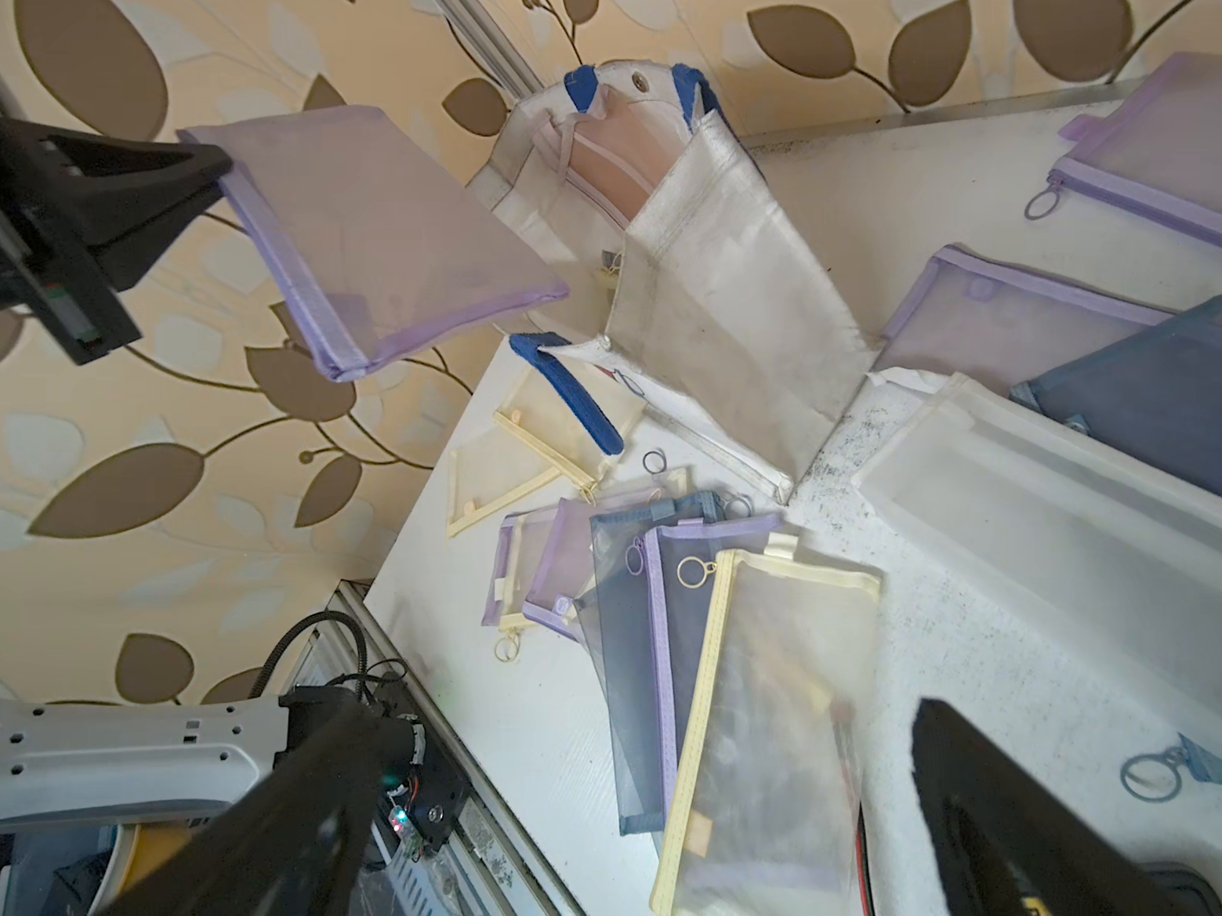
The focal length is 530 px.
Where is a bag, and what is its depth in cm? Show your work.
Location: (620, 169)
Endpoints: (500, 133), (867, 368)
Size in pixels = √((867 - 500)² + (368 - 133)²) = 436 px
Physical size ≈ 36.9 cm
Distance from the camera = focal length × physical size / size in pixels = 530 × 36.9 / 436 = 44.9 cm
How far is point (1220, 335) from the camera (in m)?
0.305
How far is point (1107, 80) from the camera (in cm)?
42.5
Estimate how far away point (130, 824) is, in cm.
38.5
